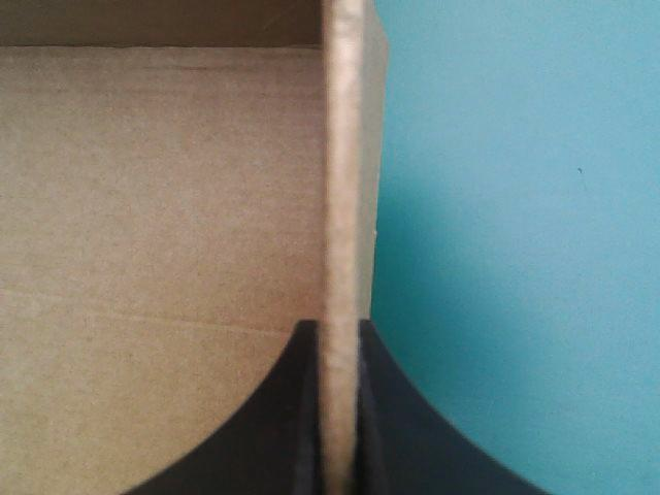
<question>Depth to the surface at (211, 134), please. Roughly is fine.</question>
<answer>0.17 m.</answer>
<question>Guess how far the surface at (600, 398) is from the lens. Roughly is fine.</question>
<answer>0.24 m.</answer>
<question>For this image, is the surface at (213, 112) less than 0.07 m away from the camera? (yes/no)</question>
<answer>No.</answer>
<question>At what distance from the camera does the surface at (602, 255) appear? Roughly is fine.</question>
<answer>0.25 m.</answer>
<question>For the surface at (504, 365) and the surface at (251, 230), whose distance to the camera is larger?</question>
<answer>The surface at (504, 365).</answer>
